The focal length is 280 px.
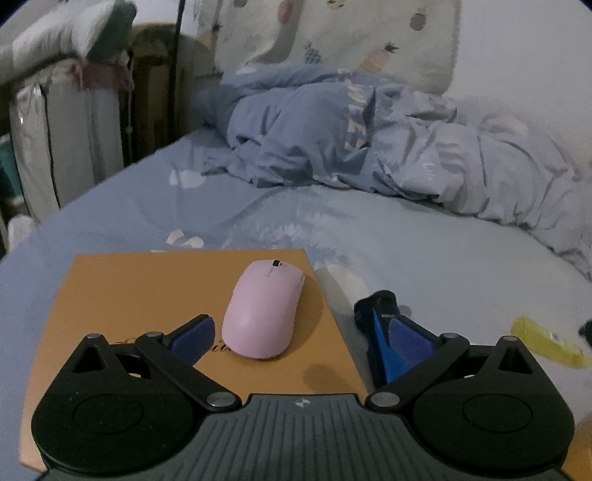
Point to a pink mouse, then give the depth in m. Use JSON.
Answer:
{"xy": [265, 309], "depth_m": 0.223}

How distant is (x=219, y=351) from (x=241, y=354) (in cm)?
2.0

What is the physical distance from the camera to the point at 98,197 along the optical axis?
0.499 metres

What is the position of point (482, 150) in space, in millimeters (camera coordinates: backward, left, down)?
(-630, -510, -296)

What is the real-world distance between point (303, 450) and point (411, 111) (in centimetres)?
97.4

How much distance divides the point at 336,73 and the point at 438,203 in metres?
0.610

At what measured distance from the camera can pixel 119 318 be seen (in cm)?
21.6

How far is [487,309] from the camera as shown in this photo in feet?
1.106

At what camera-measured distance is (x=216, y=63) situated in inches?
37.93

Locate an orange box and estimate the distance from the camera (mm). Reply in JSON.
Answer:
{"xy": [121, 296], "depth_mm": 238}

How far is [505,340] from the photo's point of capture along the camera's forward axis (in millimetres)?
79

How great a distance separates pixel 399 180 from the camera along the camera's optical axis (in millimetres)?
580

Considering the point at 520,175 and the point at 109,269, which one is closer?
the point at 109,269

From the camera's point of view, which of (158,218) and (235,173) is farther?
(235,173)

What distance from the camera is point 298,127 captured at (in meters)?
0.557

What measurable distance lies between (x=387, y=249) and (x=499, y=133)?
66.9 cm

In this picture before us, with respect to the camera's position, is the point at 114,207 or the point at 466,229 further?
the point at 466,229

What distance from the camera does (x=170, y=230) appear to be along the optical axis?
41.3 centimetres

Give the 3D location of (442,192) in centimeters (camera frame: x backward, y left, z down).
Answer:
(-56.5, -31.6, -14.1)
